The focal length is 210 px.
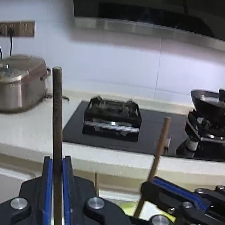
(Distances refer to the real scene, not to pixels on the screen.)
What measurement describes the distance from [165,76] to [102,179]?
2.247ft

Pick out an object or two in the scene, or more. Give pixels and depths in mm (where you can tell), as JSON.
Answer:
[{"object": "rice cooker", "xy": [13, 84], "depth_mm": 715}, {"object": "brown chopstick", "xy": [158, 153]}, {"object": "wok", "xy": [220, 103]}, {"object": "dark chopstick", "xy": [57, 146]}, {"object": "gas hob", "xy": [156, 129]}]

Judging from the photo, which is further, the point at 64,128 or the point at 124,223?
the point at 64,128

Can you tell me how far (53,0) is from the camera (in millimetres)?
948

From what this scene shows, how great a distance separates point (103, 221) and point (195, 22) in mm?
976

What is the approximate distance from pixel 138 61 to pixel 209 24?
1.374 ft

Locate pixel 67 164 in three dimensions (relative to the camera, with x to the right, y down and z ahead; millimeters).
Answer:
(-24, 28, 107)

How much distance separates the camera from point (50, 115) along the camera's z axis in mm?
800

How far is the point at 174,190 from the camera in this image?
0.515ft

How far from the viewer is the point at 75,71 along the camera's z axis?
1.068 m

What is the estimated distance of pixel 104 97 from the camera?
1074mm

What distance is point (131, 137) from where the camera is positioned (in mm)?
707

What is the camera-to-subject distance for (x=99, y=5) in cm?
82.9

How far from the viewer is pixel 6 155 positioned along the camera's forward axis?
0.580 m

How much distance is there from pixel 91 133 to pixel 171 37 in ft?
1.999

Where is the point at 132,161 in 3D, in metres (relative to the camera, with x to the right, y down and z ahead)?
(0.059, 0.134, 0.565)

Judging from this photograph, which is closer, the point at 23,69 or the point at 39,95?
the point at 23,69

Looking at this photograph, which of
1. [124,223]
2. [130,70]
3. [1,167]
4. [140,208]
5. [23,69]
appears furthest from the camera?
[130,70]
